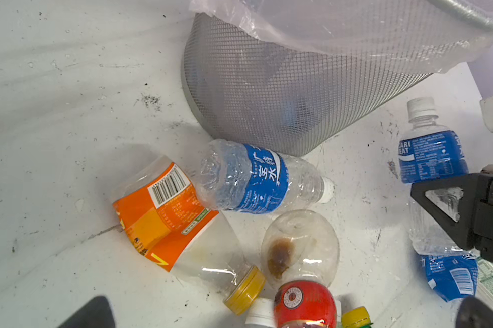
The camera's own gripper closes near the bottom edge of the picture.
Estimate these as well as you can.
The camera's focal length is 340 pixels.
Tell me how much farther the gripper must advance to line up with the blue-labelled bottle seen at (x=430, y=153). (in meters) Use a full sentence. The remaining forward travel before the fingers are even with the blue-labelled bottle seen at (x=430, y=153) is 0.240m.
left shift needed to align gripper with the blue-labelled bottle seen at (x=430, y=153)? Nope.
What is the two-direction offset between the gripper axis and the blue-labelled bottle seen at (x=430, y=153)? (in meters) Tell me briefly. Move the gripper 0.153m right and 0.097m down.
